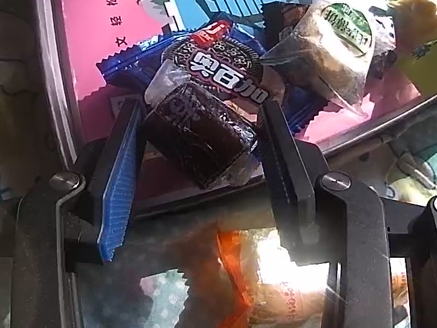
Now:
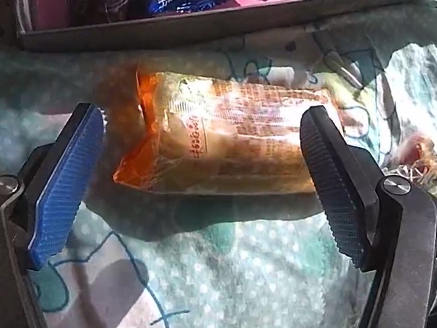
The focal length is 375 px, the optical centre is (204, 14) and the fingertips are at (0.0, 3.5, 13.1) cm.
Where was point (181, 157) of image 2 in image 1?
[277, 322]
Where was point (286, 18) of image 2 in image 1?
[367, 138]
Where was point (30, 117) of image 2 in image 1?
[103, 289]
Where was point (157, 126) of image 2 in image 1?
[251, 298]
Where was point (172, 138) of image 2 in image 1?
[268, 310]
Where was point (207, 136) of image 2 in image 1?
[302, 299]
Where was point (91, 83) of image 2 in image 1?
[166, 245]
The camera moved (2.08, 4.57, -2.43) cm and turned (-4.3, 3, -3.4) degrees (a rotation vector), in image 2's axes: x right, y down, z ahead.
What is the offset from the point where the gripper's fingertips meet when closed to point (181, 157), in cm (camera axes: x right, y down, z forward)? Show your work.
Same point in image 1: (277, 322)
Lens distortion: too large to triangulate
Depth ≈ 12.3 cm
Right of the camera ≈ -0.8 cm
Down from the camera ≈ 5.0 cm
Offset = (right, down, depth) - fingertips = (-0.8, 5.0, 12.3) - (0.0, 3.5, 13.1) = (-0.8, 1.5, -0.8) cm
Would the fingertips close on that exact spot? maybe
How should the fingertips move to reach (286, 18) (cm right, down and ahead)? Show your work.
Same point in image 1: (367, 138)
Lens distortion: too large to triangulate
Depth ≈ 17.8 cm
Right of the camera = (x - centre x) * depth / focal length = (286 - 204) * 17.8 / 375 = 3.9 cm
Down from the camera = (y - centre y) * depth / focal length = (18 - 14) * 17.8 / 375 = 0.2 cm
Offset = (right, down, depth) - fingertips = (3.9, 0.2, 17.8) - (0.0, 3.5, 13.1) = (3.9, -3.3, 4.7) cm
Would the fingertips close on that exact spot? no
